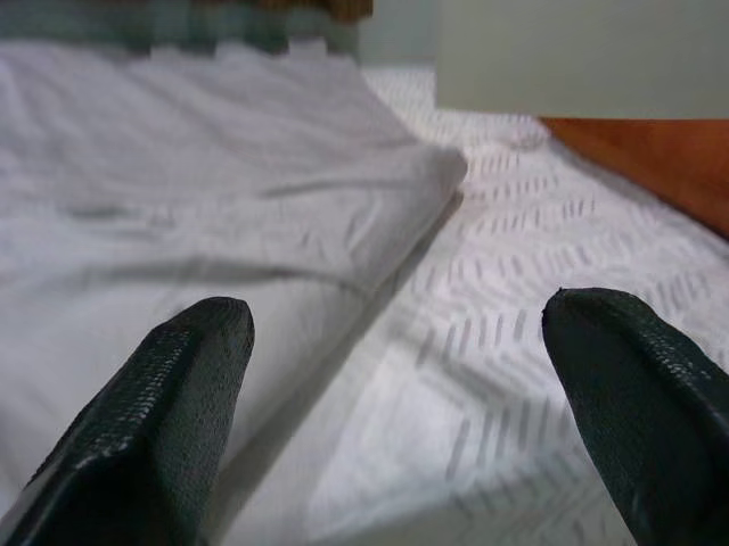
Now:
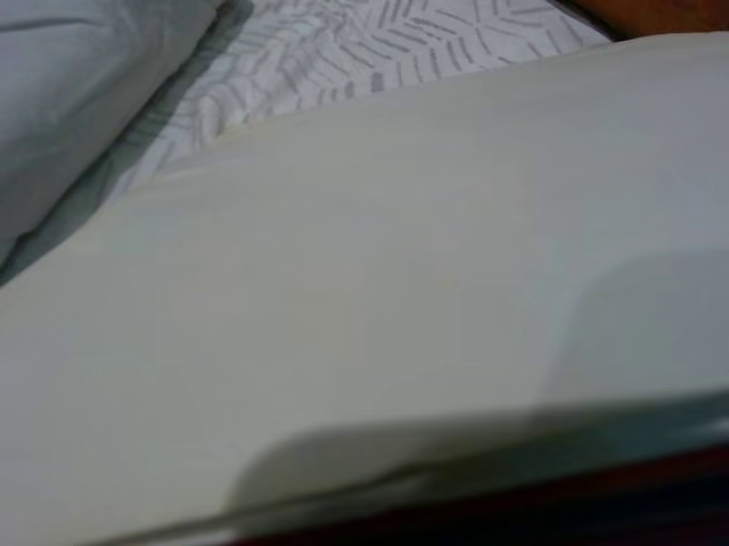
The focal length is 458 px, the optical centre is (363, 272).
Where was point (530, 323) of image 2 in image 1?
out of view
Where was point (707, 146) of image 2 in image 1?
out of view
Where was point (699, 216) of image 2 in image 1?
out of view
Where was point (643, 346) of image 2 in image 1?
out of view
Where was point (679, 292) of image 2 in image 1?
out of view
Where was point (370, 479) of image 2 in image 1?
out of view
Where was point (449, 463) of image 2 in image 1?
out of view
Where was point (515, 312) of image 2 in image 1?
out of view
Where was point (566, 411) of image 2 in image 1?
out of view
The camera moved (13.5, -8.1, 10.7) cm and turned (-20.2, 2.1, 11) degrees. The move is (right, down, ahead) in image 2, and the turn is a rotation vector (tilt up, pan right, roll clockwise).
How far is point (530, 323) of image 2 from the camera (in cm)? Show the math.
In image 1: out of view, so can't triangulate
Estimated depth ~ 7.9 cm
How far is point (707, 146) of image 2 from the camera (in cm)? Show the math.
In image 1: out of view, so can't triangulate
Estimated depth ~ 11.1 cm
